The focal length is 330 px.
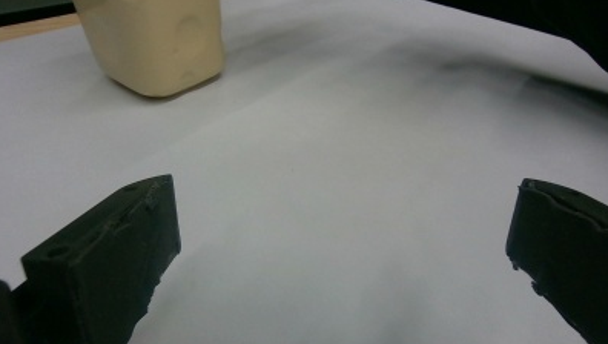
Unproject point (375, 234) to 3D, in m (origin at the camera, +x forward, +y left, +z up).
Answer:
(0.187, -0.040, -0.035)

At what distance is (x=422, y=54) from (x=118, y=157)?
326mm

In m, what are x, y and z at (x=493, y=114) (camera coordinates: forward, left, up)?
(0.292, -0.169, 0.051)

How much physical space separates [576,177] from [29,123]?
392 mm

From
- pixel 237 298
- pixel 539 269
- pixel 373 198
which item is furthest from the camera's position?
pixel 373 198

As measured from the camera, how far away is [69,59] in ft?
1.01

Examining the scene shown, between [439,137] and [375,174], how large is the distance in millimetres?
75

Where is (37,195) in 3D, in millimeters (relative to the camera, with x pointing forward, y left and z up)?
(189, 150, -13)

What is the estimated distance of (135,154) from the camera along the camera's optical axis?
0.22 m

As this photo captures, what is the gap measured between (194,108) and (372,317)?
200 millimetres

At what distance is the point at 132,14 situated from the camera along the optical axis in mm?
216

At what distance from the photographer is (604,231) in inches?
2.42

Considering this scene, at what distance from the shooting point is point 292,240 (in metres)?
0.18

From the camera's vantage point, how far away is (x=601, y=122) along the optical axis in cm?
29.7

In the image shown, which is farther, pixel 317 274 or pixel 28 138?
pixel 28 138

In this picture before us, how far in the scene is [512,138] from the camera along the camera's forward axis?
0.27 m

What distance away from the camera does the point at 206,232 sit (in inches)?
7.07

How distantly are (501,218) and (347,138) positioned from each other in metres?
0.12

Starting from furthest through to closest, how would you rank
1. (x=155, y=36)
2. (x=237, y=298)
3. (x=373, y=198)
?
1. (x=155, y=36)
2. (x=373, y=198)
3. (x=237, y=298)

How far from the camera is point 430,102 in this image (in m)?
0.30

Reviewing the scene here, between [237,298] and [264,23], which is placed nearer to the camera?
[237,298]

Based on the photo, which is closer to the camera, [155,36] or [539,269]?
[539,269]

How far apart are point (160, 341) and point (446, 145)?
0.735ft
